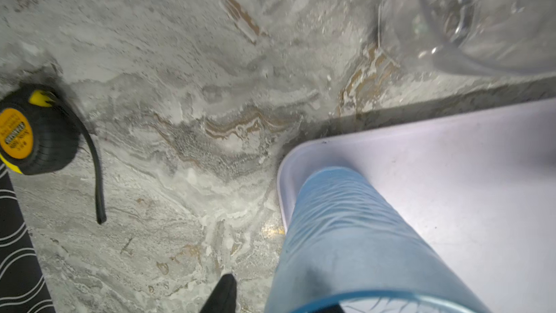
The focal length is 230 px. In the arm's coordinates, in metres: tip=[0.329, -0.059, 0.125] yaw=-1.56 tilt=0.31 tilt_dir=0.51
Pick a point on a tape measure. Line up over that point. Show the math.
Tape measure: pixel (22, 140)
Where the gripper would land: (273, 288)
Error right in the image ≈ -0.232 m
Error up in the image ≈ 0.046 m
Image right, in the arm's axes = (cos(yaw), sin(yaw)) = (cos(-1.56), sin(-1.56)) = (0.011, -1.000)
Image up, in the arm's axes = (-sin(yaw), cos(yaw)) = (1.000, 0.011)
Move = error right * image right + error up * image up = -0.232 * (0.011, -1.000) + 0.046 * (1.000, 0.011) = (0.043, 0.233) m
Target = tip + move = (0.329, -0.059) + (0.043, 0.233) = (0.372, 0.174) m
Length of the move = sqrt(0.043^2 + 0.233^2) = 0.237 m
Lined up to begin with (within 0.02 m)? 0.237 >= 0.02, so no
